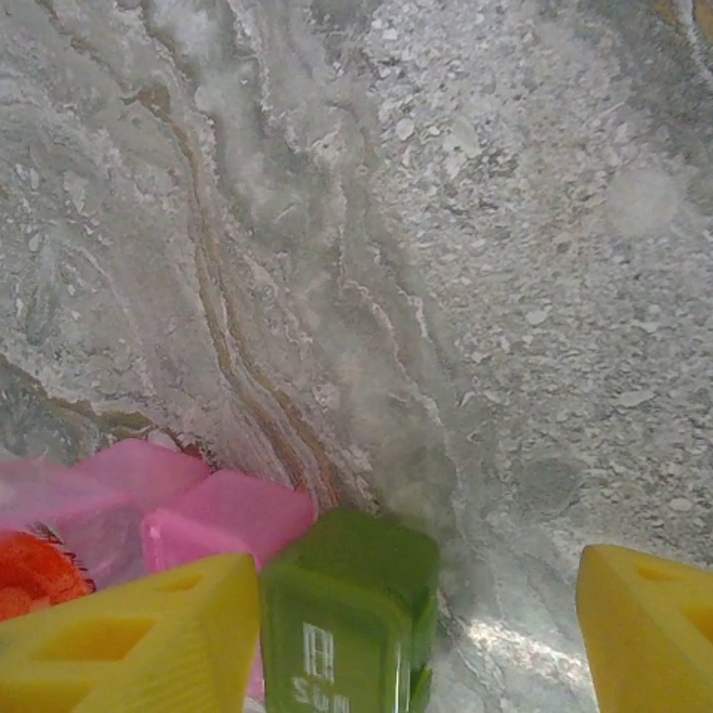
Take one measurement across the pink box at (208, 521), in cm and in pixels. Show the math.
Actual size ≈ 3.2 cm
Edges: (142, 523), (313, 518)
Apparent size = √((313 - 142)² + (523 - 518)²) = 171 px
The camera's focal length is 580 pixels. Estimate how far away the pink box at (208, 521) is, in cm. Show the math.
Depth = focal length × actual size / apparent size = 580 × 3.2 / 171 = 10.9 cm
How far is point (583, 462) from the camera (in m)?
0.109
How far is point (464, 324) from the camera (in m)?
0.115
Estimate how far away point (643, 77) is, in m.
0.099
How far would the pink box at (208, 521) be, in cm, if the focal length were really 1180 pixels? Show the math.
Depth = focal length × actual size / apparent size = 1180 × 3.2 / 171 = 22.1 cm
